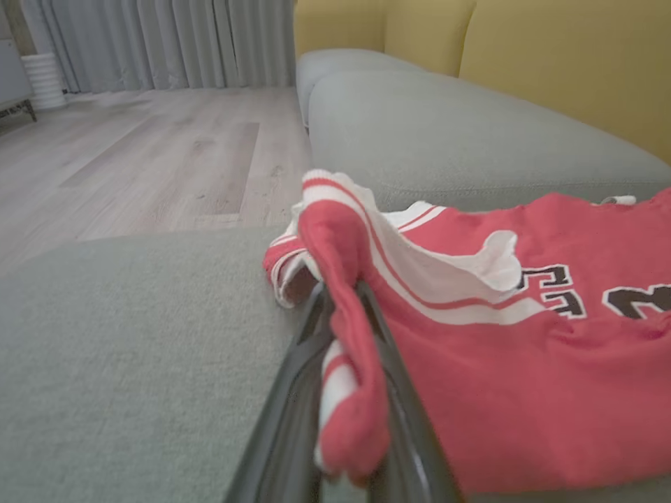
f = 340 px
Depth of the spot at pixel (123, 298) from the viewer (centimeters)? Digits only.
22.2
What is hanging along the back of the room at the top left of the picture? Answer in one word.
Curtains
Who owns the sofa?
The photo doesn't show who owns the sofa, so I can't tell.
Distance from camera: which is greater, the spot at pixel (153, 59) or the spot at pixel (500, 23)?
spot at pixel (153, 59)
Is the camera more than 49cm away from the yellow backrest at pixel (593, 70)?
yes
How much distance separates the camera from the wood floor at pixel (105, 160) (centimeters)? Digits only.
154.2
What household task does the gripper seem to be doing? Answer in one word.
Folding
